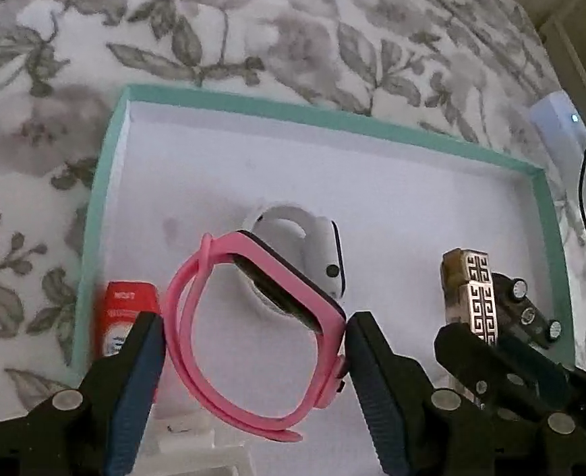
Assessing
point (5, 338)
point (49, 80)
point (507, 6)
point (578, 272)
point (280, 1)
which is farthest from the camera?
point (507, 6)

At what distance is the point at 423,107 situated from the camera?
0.291 m

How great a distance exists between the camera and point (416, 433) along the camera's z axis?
0.072 m

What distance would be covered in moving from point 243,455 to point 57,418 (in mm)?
111

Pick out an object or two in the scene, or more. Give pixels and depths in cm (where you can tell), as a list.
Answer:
- pink smartwatch (253, 311): 19.9 cm
- teal-rimmed white tray (112, 129): 17.4 cm
- red tube (125, 311)

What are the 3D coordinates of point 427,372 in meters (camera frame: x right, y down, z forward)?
(0.079, 0.077, 0.222)

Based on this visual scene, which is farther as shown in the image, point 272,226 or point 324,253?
point 272,226

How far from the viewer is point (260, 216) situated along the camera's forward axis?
0.638 feet

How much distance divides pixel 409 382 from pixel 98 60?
0.233 metres

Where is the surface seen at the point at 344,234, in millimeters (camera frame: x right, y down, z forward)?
(28, -2, 229)

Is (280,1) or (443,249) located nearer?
(443,249)

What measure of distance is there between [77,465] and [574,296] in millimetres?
366

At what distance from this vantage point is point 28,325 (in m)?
0.163

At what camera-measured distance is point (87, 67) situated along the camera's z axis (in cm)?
20.7

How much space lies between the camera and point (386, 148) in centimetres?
24.8

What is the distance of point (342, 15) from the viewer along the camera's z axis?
0.959 feet

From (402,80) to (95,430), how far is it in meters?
0.296

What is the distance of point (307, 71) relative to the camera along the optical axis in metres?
0.260
